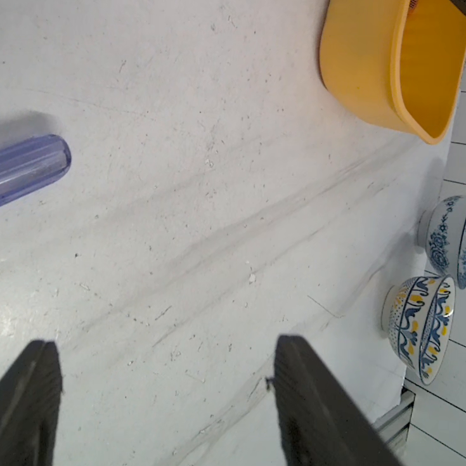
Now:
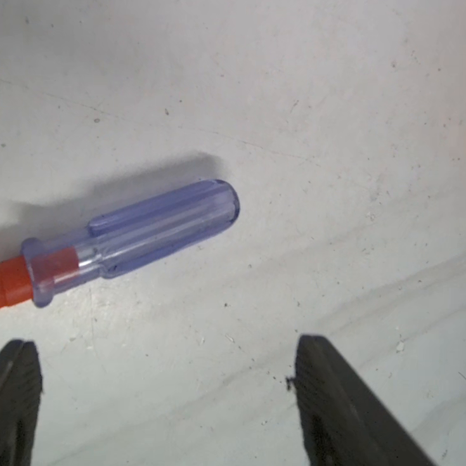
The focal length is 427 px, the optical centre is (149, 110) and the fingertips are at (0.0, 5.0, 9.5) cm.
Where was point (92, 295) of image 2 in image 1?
out of view
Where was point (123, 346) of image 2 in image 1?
out of view
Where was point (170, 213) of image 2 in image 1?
[0, 168]
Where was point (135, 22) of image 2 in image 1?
out of view
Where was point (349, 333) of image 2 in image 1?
[202, 271]
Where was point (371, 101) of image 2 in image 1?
[196, 60]
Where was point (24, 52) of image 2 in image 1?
out of view
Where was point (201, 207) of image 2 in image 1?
[33, 160]
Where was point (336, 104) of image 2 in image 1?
[164, 64]
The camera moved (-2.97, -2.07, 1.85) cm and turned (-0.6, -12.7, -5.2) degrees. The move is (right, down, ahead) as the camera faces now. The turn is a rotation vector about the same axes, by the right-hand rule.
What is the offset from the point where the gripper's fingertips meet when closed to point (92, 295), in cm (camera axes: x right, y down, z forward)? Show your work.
Same point in image 1: out of view, so can't triangulate
Depth by eye ≈ 16.2 cm
Right of the camera ≈ -2.2 cm
Down from the camera ≈ 6.6 cm
Offset = (right, down, depth) − fingertips = (-2.2, 6.6, 16.2) − (0.0, 5.0, 9.5) = (-2.2, 1.6, 6.7) cm
Between the fingers? no
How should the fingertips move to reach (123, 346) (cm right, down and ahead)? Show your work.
Same point in image 1: out of view, so can't triangulate
Depth by eye ≈ 17.3 cm
Right of the camera ≈ -1.1 cm
Down from the camera ≈ 9.0 cm
Offset = (right, down, depth) − fingertips = (-1.1, 9.0, 17.3) − (0.0, 5.0, 9.5) = (-1.1, 4.0, 7.8) cm
Between the fingers? no
